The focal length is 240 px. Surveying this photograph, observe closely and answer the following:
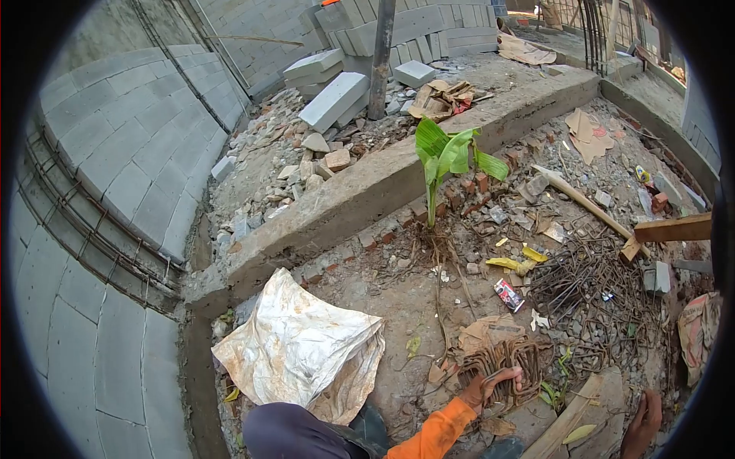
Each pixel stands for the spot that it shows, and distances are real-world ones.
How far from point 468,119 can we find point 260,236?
0.891m

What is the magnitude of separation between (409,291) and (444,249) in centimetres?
17.6

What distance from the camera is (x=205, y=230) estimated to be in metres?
1.153

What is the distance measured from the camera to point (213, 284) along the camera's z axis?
77.1 centimetres

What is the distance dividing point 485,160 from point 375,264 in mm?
498

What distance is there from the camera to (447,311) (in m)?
0.645

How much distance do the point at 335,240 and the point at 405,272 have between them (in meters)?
0.271

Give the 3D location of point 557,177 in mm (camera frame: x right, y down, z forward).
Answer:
(750, -235, 704)

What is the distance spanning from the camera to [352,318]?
68.7cm

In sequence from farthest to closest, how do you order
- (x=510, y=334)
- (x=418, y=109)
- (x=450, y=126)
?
(x=418, y=109)
(x=450, y=126)
(x=510, y=334)

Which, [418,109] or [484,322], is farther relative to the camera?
[418,109]

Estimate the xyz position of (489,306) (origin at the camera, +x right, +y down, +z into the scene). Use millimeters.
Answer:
(360, 214, 625)

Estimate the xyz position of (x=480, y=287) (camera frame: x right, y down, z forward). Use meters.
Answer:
(0.345, 0.161, 0.668)

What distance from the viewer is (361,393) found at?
1.715 feet

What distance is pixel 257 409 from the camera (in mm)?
259

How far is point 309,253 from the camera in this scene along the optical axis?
0.840 meters

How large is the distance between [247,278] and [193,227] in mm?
609

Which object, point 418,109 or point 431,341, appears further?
point 418,109

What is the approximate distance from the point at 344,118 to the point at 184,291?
111.3 cm

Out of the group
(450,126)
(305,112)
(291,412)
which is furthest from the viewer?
(305,112)

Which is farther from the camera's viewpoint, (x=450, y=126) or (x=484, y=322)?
(x=450, y=126)

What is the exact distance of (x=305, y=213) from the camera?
76.6 centimetres

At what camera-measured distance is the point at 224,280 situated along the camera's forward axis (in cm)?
78.3
